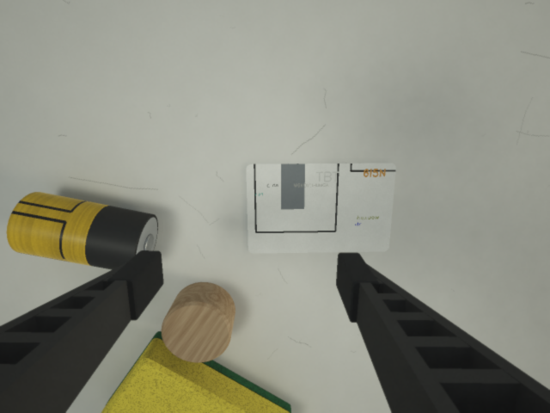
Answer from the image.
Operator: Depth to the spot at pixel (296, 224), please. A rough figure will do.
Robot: I'd say 18 cm.
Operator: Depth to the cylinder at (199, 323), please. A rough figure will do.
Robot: I'd say 17 cm.
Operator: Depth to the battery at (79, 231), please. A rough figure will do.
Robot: I'd say 15 cm.
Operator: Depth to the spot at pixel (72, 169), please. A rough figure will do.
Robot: I'd say 17 cm.
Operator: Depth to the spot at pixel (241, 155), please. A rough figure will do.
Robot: I'd say 17 cm.
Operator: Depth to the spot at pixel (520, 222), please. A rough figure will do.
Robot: I'd say 19 cm.
